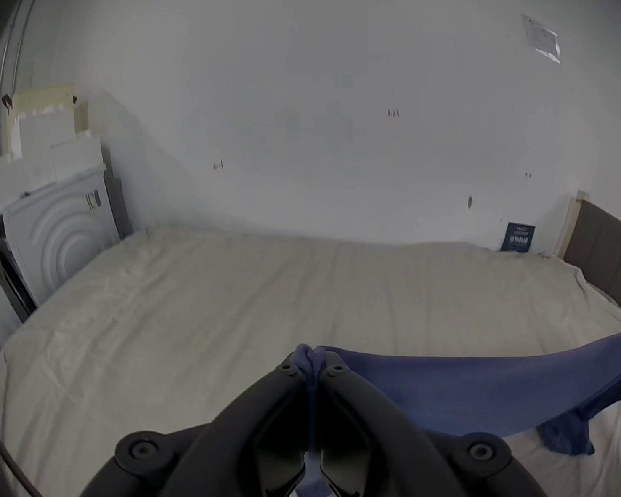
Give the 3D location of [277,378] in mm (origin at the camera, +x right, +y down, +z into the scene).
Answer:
(-13, 51, 83)

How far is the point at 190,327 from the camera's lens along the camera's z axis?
453 millimetres

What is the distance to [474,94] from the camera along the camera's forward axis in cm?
58.3

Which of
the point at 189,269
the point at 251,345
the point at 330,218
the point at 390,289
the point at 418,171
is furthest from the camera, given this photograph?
the point at 330,218

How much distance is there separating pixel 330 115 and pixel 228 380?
788mm

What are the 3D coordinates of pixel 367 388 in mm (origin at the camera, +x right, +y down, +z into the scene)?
(21, 51, 75)

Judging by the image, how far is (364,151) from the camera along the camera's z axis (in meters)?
0.76

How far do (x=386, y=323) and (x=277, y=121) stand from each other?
0.71 meters

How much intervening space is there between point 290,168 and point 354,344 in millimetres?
632

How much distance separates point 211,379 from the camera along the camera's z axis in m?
0.35

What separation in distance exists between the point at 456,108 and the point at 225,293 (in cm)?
92.7

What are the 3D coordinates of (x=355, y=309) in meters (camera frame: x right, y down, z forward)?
(0.101, 0.137, 0.520)

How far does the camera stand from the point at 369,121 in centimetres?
70.6

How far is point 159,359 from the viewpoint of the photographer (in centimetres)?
36.8

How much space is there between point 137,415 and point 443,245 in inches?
39.36

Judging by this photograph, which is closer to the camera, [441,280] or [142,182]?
[441,280]

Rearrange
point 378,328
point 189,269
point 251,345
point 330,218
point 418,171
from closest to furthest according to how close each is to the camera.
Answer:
point 251,345, point 378,328, point 189,269, point 418,171, point 330,218

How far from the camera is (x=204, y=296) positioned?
546mm

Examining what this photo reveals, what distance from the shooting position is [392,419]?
0.06m

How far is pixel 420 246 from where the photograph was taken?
80.2 cm

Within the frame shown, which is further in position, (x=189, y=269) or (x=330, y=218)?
(x=330, y=218)

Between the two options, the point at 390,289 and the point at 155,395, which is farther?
the point at 390,289

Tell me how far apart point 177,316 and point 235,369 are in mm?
211
